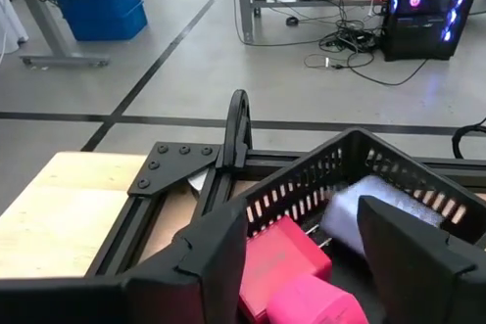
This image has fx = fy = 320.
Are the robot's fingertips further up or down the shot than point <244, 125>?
Down
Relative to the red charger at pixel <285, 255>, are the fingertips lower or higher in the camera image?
Higher
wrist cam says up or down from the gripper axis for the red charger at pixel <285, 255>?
Down
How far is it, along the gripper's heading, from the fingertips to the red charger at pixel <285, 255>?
55 mm
